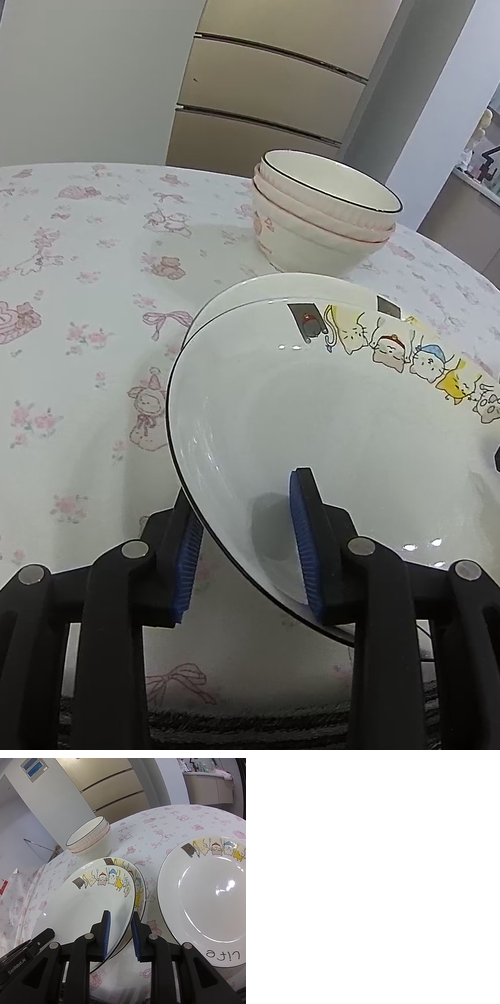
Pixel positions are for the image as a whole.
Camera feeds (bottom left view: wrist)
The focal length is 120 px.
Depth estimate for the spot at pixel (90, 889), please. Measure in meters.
0.218

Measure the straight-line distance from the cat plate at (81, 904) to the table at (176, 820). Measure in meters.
0.336

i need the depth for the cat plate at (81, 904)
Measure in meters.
0.207

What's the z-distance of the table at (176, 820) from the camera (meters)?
0.288

